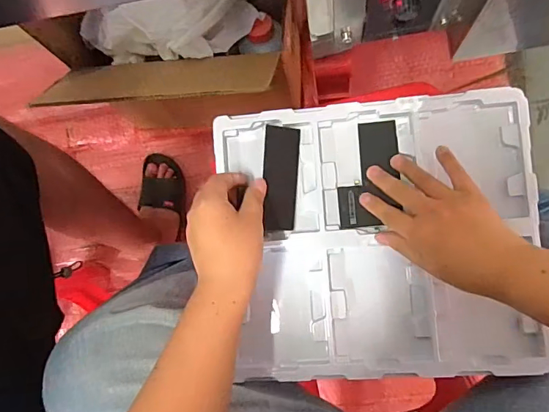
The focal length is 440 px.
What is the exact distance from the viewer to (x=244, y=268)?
0.37m

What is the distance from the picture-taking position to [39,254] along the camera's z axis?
0.59m

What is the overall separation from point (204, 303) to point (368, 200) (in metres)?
0.19

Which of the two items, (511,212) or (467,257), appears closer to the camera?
(467,257)

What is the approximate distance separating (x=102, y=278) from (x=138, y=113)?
0.38 metres

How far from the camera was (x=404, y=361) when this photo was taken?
1.419ft

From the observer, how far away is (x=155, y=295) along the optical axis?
0.51 metres

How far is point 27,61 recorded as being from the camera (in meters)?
1.17

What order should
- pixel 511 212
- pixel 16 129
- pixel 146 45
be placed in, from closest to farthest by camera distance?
pixel 511 212
pixel 16 129
pixel 146 45

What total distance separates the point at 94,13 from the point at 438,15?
23.18 inches

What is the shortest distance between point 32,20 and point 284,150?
49.0cm

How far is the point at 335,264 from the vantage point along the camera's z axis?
1.483 feet

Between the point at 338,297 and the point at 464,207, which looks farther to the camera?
the point at 338,297

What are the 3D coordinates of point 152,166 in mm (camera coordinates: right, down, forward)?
(-279, -89, 1005)

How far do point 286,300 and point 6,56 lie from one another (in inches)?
42.60

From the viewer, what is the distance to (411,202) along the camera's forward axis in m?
0.41

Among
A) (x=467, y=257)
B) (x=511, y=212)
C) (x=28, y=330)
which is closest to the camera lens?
(x=467, y=257)

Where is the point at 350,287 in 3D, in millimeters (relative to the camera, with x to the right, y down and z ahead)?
(79, 84, 451)

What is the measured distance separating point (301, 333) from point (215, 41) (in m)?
0.51

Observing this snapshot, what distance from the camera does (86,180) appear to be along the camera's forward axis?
748mm

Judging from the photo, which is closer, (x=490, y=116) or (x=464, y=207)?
(x=464, y=207)

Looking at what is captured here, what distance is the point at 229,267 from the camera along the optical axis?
367 millimetres

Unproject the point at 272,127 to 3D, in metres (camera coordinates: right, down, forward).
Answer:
(-0.002, -0.081, 0.456)
